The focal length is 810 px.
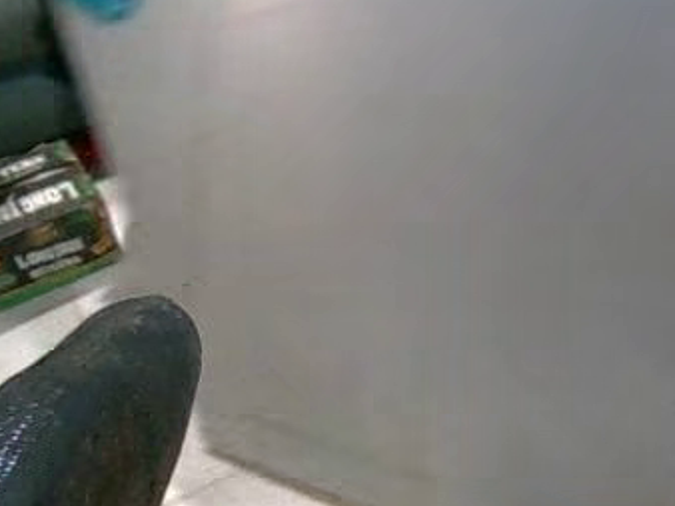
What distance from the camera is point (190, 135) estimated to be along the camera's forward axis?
0.54 m

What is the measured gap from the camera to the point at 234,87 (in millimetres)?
501

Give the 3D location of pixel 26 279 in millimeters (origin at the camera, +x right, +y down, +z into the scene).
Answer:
(-506, 44, 1340)

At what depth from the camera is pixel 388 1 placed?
1.399 ft

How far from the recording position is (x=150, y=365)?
0.283 ft

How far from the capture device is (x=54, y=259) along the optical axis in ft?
4.43

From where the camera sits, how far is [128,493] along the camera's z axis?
0.08m

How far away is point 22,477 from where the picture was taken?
6.4 cm

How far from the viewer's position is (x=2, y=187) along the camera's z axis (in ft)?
4.42

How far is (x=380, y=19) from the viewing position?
1.420 feet

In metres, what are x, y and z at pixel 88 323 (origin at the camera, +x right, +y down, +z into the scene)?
(-0.027, 0.008, 0.089)
